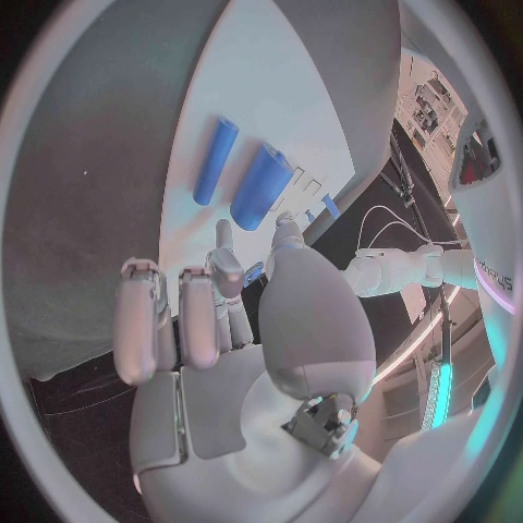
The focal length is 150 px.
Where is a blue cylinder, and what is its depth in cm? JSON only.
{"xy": [269, 171], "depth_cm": 10.0}
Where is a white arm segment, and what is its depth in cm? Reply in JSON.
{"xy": [373, 271], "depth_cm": 32.9}
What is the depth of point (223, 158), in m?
0.08
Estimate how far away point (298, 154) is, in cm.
13.6
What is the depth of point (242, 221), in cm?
12.7
